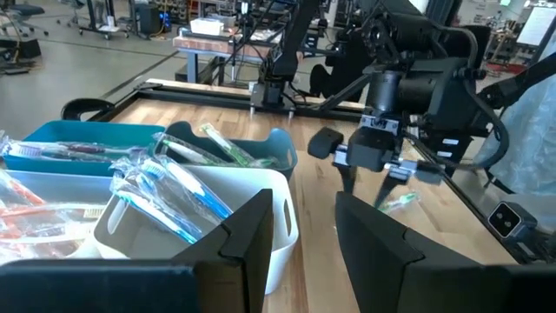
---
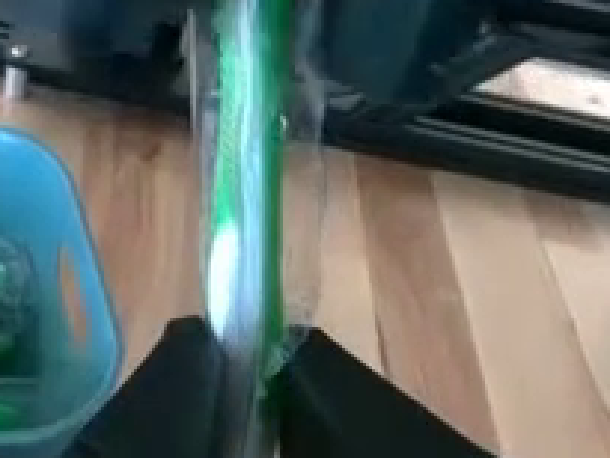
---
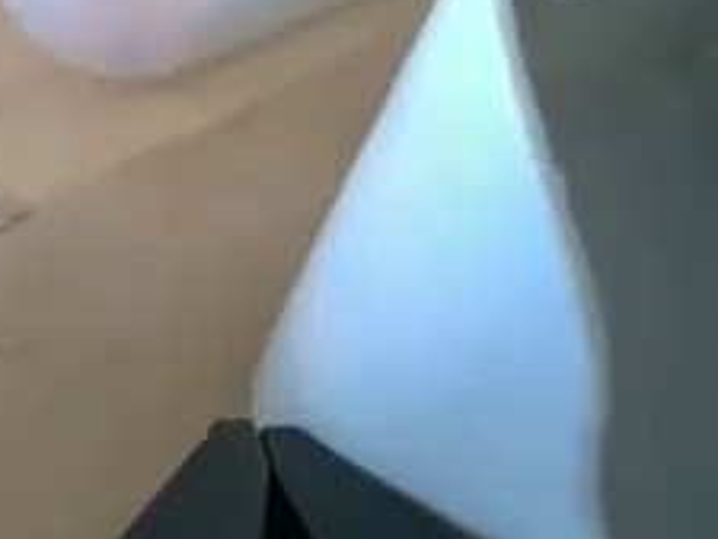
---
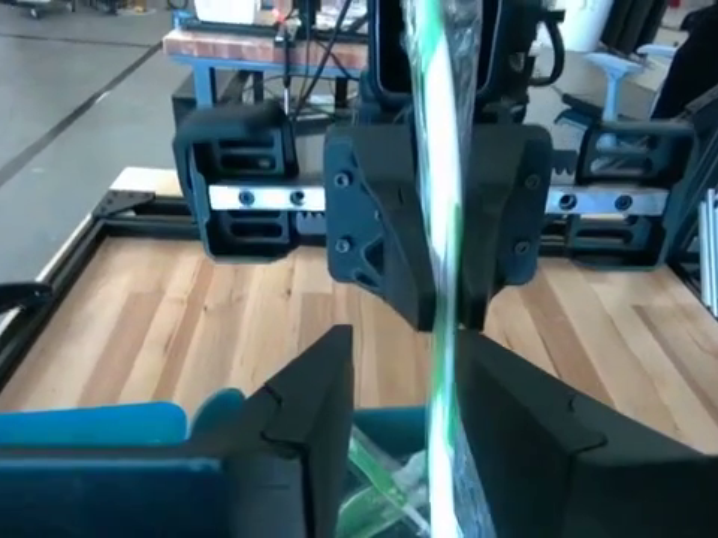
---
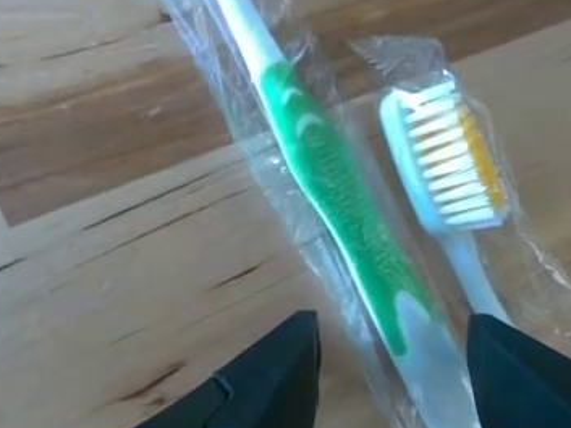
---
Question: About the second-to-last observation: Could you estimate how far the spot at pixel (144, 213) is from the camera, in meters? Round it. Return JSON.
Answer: {"answer_m": 0.62}

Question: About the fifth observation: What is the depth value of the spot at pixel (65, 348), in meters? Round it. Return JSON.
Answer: {"answer_m": 0.10}

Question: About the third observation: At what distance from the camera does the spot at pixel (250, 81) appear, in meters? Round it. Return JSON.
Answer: {"answer_m": 0.17}

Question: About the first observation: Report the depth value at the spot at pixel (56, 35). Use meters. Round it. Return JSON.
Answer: {"answer_m": 4.67}

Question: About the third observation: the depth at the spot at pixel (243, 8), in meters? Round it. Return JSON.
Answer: {"answer_m": 0.16}

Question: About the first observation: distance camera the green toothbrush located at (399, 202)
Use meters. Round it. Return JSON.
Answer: {"answer_m": 0.49}

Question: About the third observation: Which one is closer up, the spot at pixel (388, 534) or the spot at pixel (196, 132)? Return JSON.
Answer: {"answer": "spot at pixel (388, 534)"}

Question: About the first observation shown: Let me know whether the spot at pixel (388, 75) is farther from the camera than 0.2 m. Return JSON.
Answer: {"answer": true}

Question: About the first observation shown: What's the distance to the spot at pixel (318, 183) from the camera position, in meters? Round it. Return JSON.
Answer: {"answer_m": 0.52}

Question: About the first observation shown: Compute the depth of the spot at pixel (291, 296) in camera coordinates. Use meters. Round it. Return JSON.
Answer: {"answer_m": 0.31}

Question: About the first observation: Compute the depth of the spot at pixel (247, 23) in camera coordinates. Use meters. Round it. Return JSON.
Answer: {"answer_m": 1.63}

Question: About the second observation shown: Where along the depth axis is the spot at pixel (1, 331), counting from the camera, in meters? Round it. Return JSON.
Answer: {"answer_m": 0.32}

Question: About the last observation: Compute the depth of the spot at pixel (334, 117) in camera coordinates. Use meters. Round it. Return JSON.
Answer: {"answer_m": 0.11}

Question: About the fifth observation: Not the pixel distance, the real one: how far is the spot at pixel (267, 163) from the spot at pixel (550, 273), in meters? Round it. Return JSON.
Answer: {"answer_m": 0.07}

